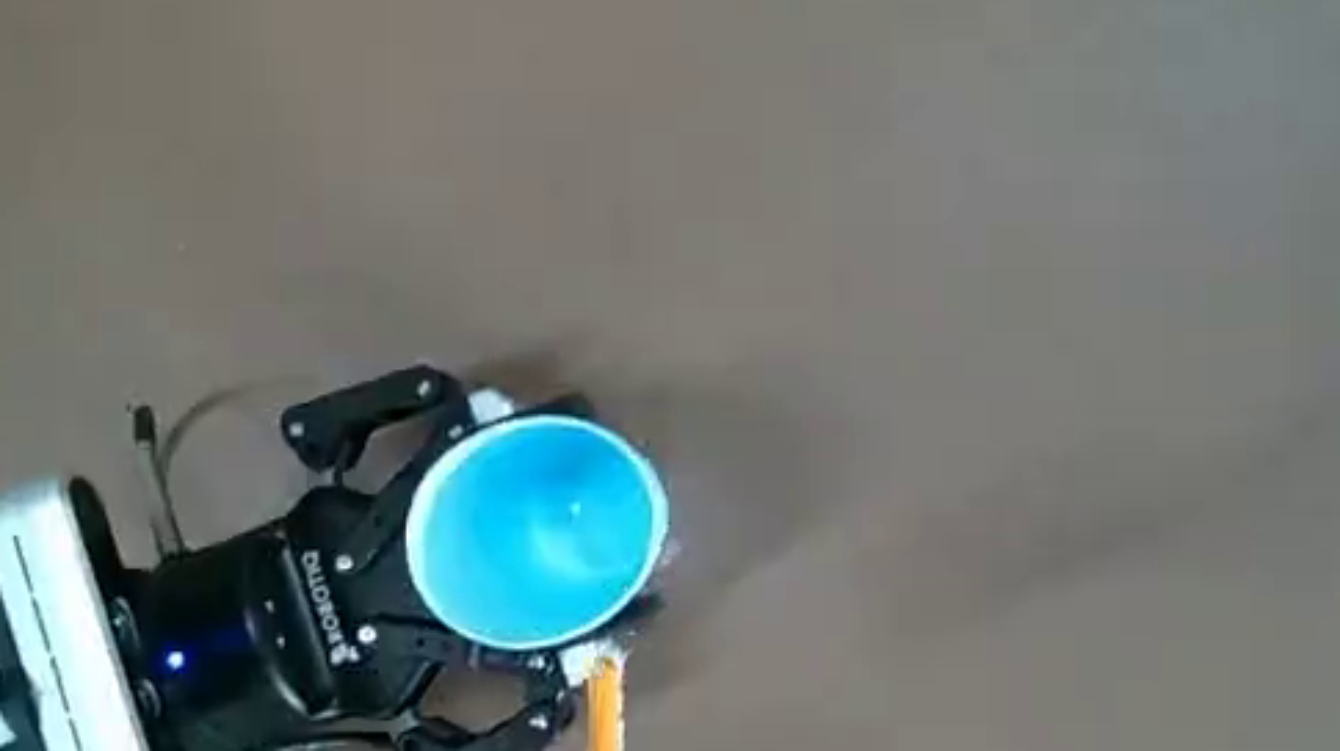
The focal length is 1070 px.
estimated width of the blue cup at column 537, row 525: 8 cm.
